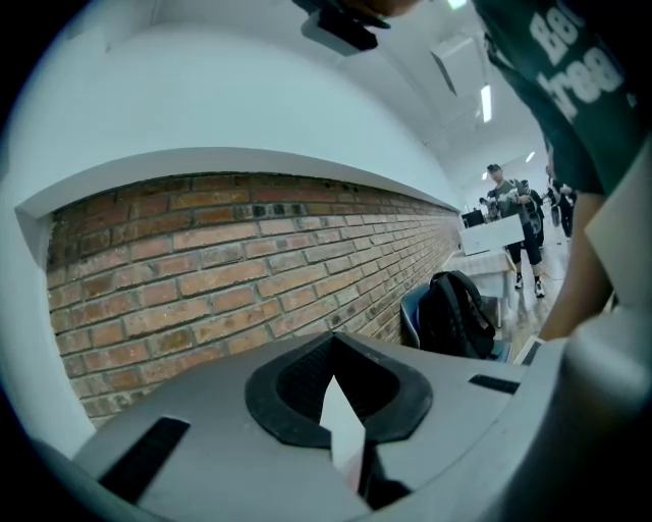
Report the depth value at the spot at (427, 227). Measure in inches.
52.3
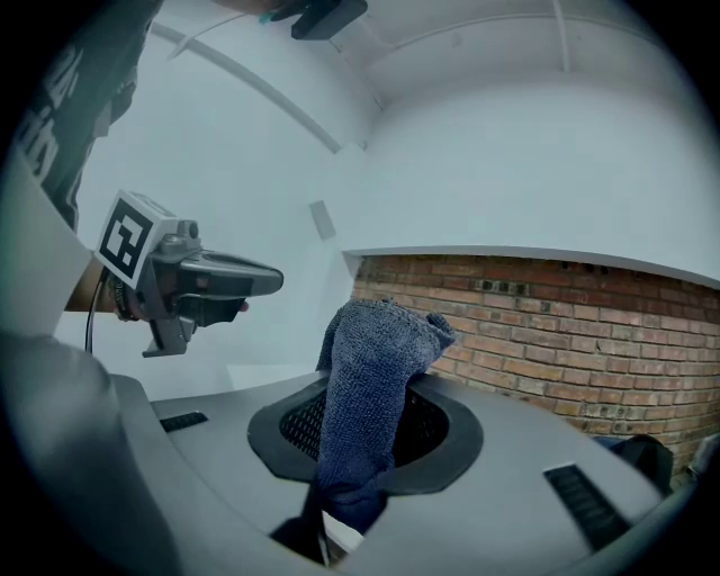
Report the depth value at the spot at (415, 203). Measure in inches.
30.3
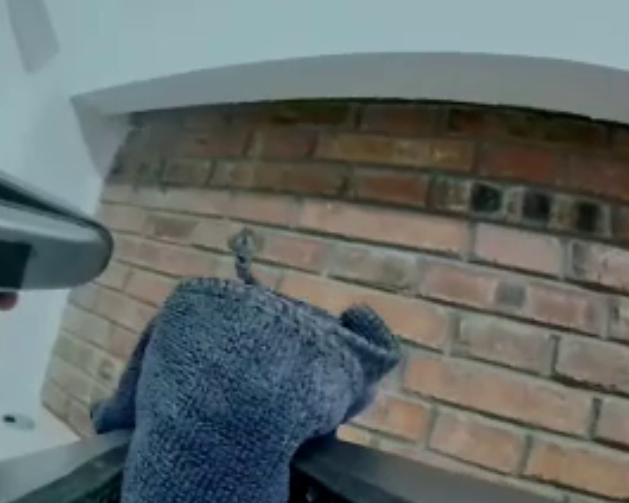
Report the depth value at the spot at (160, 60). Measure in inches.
21.0
